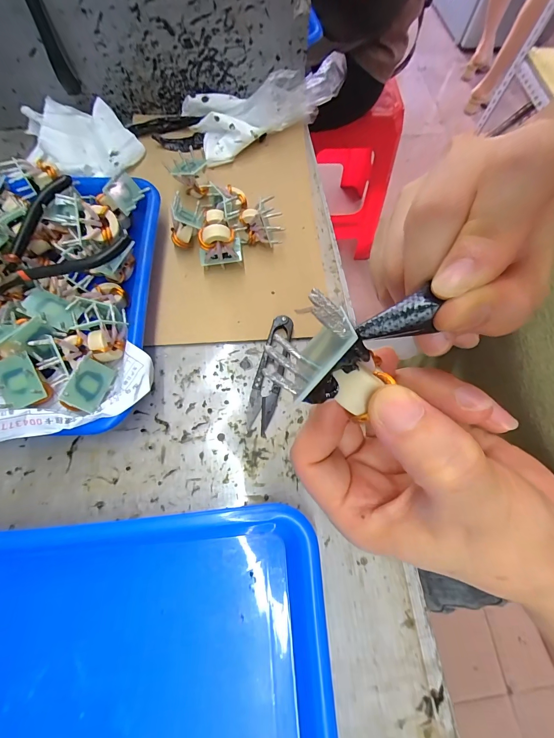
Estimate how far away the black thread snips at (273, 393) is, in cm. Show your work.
Edge pixels: (280, 316), (250, 431)
True size ≈ 10.2 cm
Apparent size = √((280 − 250)² + (431 − 316)²) = 119 px
Focal length ≈ 320 px
Distance = focal length × true size ÷ apparent size = 320 × 10.2 ÷ 119 = 27.4 cm
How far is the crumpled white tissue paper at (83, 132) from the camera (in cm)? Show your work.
Edge pixels: (30, 153), (145, 153)
True size ≈ 12.5 cm
Apparent size = 145 − 30 = 115 px
Distance = focal length × true size ÷ apparent size = 320 × 12.5 ÷ 115 = 34.8 cm
